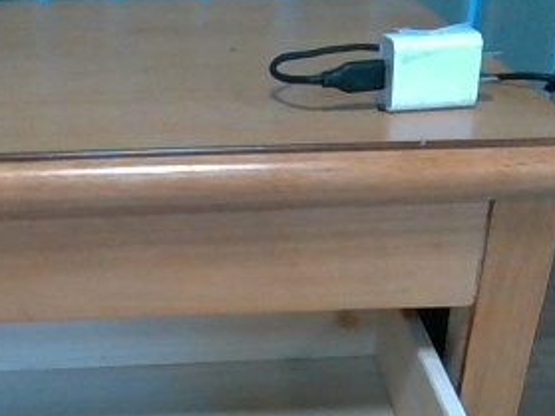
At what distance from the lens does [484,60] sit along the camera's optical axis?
0.518m

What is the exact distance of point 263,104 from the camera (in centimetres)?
43.8

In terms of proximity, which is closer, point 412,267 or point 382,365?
point 412,267

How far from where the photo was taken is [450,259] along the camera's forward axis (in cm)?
41.2

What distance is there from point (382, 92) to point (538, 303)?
14.0cm

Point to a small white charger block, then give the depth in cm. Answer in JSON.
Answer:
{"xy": [432, 66], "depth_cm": 42.2}

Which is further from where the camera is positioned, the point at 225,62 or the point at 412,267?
the point at 225,62

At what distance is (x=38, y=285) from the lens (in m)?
0.390

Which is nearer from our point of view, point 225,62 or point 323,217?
point 323,217

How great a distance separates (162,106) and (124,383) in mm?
198

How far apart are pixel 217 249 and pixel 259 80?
13.2 cm

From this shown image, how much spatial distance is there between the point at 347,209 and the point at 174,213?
84 millimetres

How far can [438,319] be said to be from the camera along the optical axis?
0.466 metres

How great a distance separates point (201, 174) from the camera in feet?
1.199

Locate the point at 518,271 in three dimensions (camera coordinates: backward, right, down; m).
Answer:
(-0.421, 0.125, 0.034)

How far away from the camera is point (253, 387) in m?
0.522

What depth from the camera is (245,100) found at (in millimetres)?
442

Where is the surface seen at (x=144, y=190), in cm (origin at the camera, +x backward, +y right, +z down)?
(-36.3, -6.1, -0.8)
